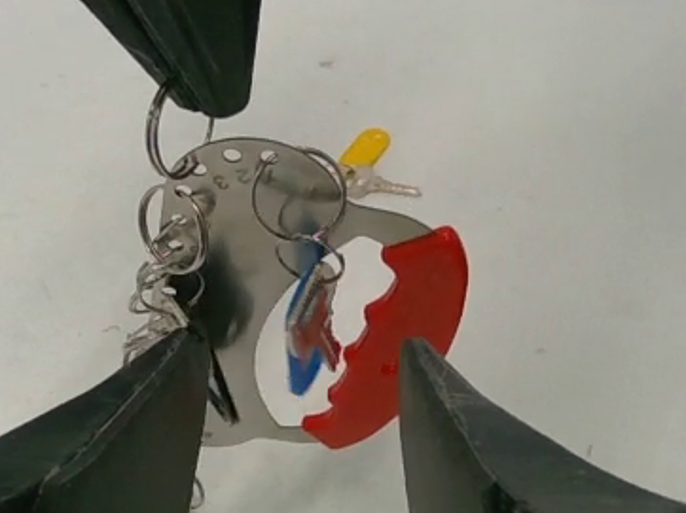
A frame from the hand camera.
Is the yellow tag @ (372, 142) positioned to the left or right of the gripper in this frame?
right
Along the approach direction, how far is the yellow tag @ (372, 142) past the fingertips? A rough figure will do. Don't use digits.
twelve inches
